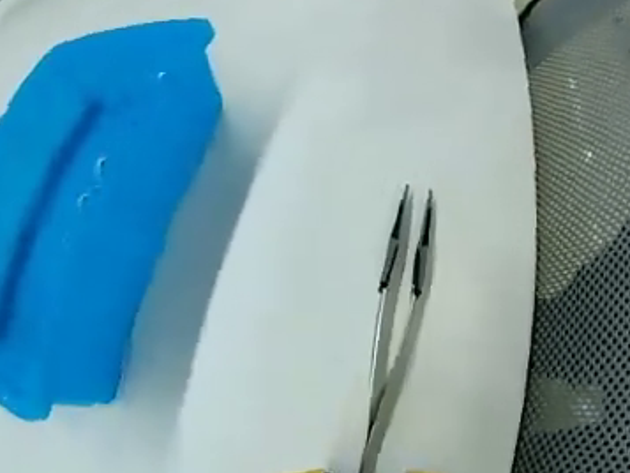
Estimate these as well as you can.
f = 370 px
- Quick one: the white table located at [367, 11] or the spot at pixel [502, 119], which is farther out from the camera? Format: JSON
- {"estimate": "white table located at [367, 11]"}
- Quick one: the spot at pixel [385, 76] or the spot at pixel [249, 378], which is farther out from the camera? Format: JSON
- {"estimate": "spot at pixel [385, 76]"}
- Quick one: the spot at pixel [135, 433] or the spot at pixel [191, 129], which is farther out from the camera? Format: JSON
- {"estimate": "spot at pixel [191, 129]"}
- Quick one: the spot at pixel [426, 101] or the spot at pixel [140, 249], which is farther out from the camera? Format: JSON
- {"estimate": "spot at pixel [426, 101]"}
